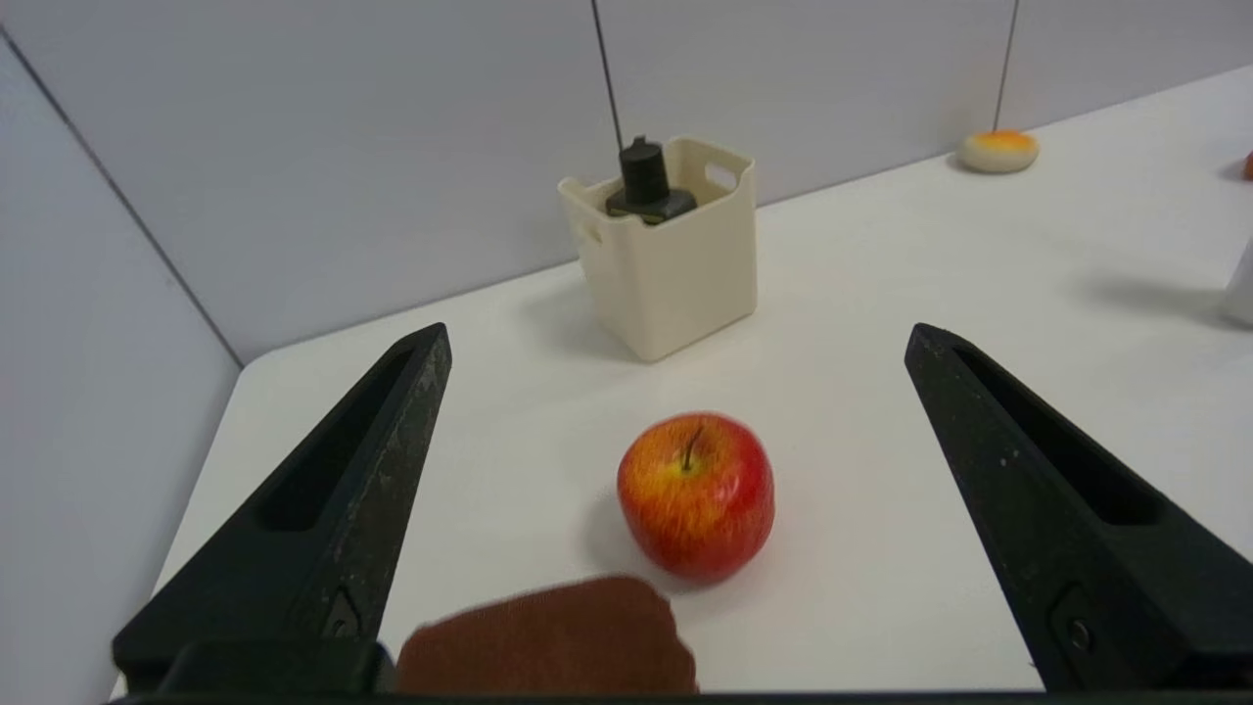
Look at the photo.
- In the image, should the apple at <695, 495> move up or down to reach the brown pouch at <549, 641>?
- Down.
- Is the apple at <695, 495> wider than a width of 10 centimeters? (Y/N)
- N.
